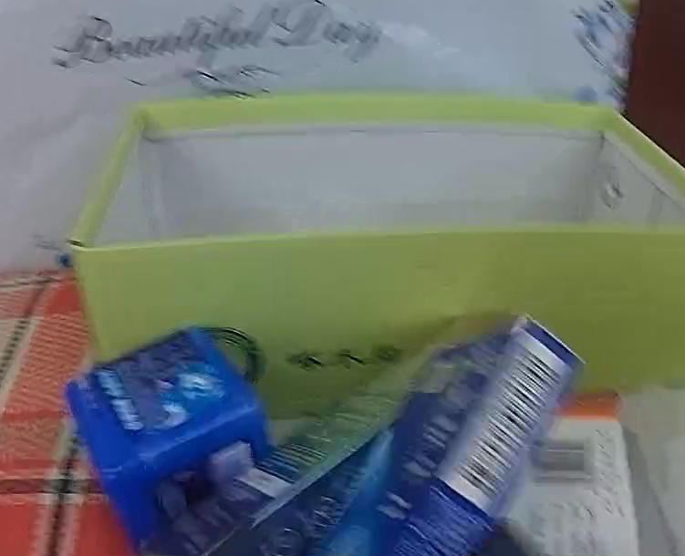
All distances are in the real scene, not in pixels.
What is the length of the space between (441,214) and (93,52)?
0.224m

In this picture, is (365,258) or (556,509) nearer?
(556,509)

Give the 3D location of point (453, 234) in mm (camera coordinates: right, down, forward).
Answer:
(39, -16, 239)

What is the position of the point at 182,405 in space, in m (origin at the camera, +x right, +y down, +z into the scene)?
(-0.052, 0.040, 0.212)

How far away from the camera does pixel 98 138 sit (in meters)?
0.364

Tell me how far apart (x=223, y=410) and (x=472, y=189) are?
242 mm

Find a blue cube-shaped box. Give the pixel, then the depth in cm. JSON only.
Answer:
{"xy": [166, 415], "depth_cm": 20.8}

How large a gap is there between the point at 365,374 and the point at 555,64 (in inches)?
9.03

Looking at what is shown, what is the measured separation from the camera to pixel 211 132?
0.368m

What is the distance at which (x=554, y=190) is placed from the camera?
0.408m

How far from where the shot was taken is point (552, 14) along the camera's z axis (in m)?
0.360

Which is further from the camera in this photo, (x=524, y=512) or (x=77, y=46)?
(x=77, y=46)

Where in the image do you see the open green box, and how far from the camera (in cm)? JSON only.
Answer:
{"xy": [405, 269], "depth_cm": 24.5}

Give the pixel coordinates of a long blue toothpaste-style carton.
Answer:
(426,509)

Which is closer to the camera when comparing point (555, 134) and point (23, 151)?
point (23, 151)

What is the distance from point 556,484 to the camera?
196 mm

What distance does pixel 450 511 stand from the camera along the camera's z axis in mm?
140

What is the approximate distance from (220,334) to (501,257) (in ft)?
0.356

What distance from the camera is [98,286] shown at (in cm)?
23.2

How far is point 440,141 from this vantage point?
0.385m
